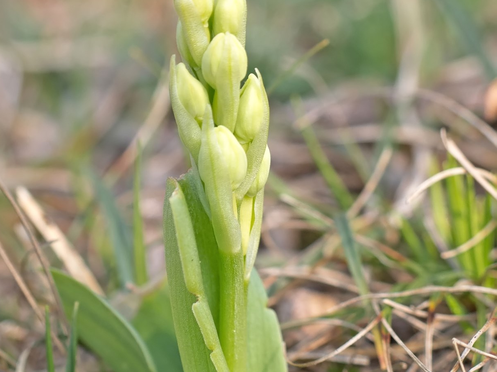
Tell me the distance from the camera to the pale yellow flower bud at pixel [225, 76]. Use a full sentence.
The distance from the camera to the pale yellow flower bud at pixel [225, 76] is 7.7 inches.
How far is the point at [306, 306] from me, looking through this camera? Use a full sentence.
The distance from the camera to the point at [306, 306] is 11.8 inches.
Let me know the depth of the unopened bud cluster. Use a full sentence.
Along the camera's viewing axis, the unopened bud cluster is 7.8 inches out.
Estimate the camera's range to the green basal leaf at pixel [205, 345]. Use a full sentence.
Looking through the camera, the green basal leaf at pixel [205, 345] is about 8.2 inches away.
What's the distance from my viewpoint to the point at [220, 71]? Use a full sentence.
The z-distance from the camera to the point at [220, 71] is 7.7 inches.
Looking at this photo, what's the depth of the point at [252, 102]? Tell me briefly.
The depth of the point at [252, 102] is 7.8 inches.
